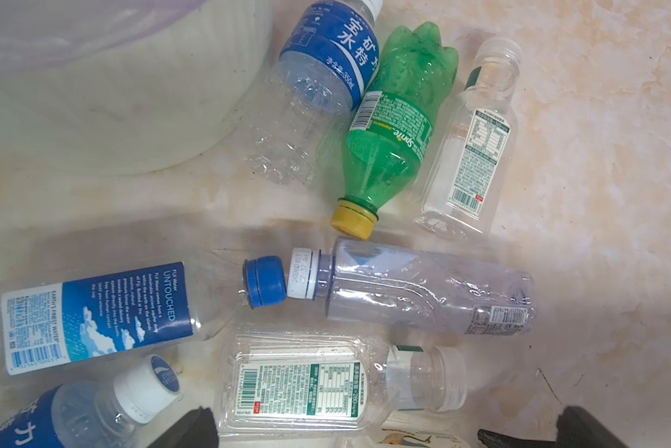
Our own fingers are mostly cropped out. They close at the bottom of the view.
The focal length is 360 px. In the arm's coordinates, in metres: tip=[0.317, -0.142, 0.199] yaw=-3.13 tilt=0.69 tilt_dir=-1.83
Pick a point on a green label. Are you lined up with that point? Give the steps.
Green label: at (307, 382)
Where the gripper would land, going straight down: (331, 357)
Gap right in the picture ~ -0.014 m
Gap up in the picture ~ -0.013 m
Picture right, in the arm's axes = (cos(yaw), sin(yaw)) = (cos(-3.13), sin(-3.13)) = (-1.000, -0.012)
Picture up, in the arm's axes = (-sin(yaw), cos(yaw)) = (0.012, -1.000)
Move = gap right * picture right + gap up * picture up = -0.014 * (-1.000, -0.012) + (-0.013) * (0.012, -1.000) = (0.014, 0.013) m
Target = tip + move = (0.317, -0.142) + (0.014, 0.013) = (0.331, -0.129) m
Distance to move = sqrt(0.014**2 + 0.013**2) = 0.019 m
Lined up (within 0.02 m)? 0.019 < 0.02, so yes
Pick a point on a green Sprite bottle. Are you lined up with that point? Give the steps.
Green Sprite bottle: at (392, 121)
Where the gripper would land, going straight down: (331, 357)
Gap right in the picture ~ 0.038 m
Gap up in the picture ~ 0.146 m
Picture right, in the arm's axes = (cos(yaw), sin(yaw)) = (cos(-3.13), sin(-3.13)) = (-1.000, -0.012)
Picture up, in the arm's axes = (-sin(yaw), cos(yaw)) = (0.012, -1.000)
Move = gap right * picture right + gap up * picture up = 0.038 * (-1.000, -0.012) + 0.146 * (0.012, -1.000) = (-0.036, -0.146) m
Target = tip + move = (0.317, -0.142) + (-0.036, -0.146) = (0.281, -0.288) m
Distance to move = sqrt((-0.036)**2 + (-0.146)**2) = 0.150 m
Lined up (within 0.02 m)? 0.150 >= 0.02, so no
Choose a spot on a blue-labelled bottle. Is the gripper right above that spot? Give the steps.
Blue-labelled bottle: at (330, 55)
Where the gripper would land, going straight down: (331, 357)
Gap right in the picture ~ -0.007 m
Gap up in the picture ~ 0.183 m
Picture right, in the arm's axes = (cos(yaw), sin(yaw)) = (cos(-3.13), sin(-3.13)) = (-1.000, -0.012)
Picture up, in the arm's axes = (-sin(yaw), cos(yaw)) = (0.012, -1.000)
Move = gap right * picture right + gap up * picture up = -0.007 * (-1.000, -0.012) + 0.183 * (0.012, -1.000) = (0.009, -0.183) m
Target = tip + move = (0.317, -0.142) + (0.009, -0.183) = (0.326, -0.325) m
Distance to move = sqrt(0.009**2 + (-0.183)**2) = 0.183 m
Lined up (within 0.02 m)? 0.183 >= 0.02, so no
